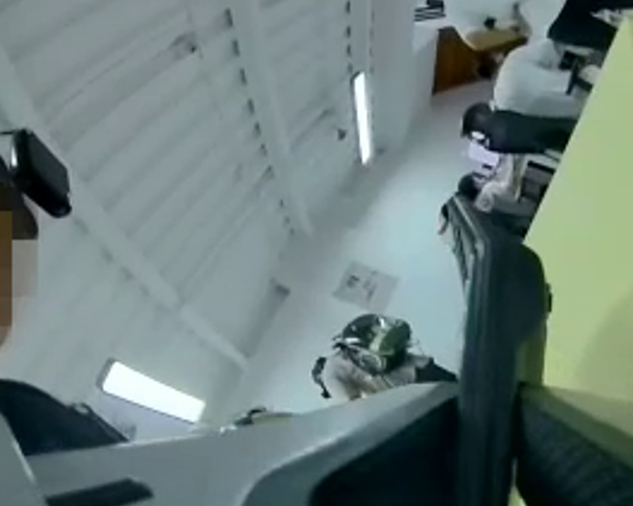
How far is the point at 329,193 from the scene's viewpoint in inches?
189.45

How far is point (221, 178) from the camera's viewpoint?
123.67 inches

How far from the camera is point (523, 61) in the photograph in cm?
160.4

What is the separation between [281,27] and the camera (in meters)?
2.87

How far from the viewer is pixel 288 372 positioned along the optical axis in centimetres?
385.2

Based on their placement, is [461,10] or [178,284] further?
[178,284]

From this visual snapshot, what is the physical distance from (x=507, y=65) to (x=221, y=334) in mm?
3534

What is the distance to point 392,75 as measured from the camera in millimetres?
4279

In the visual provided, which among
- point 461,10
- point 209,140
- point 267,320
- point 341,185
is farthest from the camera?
point 341,185

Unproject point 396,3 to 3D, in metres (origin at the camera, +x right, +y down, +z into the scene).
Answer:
(0.688, -2.831, 3.567)

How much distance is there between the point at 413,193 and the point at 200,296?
2750mm

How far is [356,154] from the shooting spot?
5.07 metres

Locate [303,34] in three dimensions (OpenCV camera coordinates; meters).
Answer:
(-0.248, -1.947, 3.121)

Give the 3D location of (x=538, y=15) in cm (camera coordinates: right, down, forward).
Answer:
(89.4, -108.9, 119.7)

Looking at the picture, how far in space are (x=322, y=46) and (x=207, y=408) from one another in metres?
3.79

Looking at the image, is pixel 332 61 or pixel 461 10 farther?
pixel 332 61

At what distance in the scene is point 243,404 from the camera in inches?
150.58

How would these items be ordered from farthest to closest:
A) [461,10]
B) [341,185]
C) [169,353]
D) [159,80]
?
[341,185]
[169,353]
[159,80]
[461,10]

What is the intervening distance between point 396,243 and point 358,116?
1.52 metres

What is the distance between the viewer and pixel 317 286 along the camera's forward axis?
4.23m

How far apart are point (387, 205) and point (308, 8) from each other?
2.45 m

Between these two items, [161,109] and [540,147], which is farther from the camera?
[161,109]

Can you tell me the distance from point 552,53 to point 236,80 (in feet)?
7.48
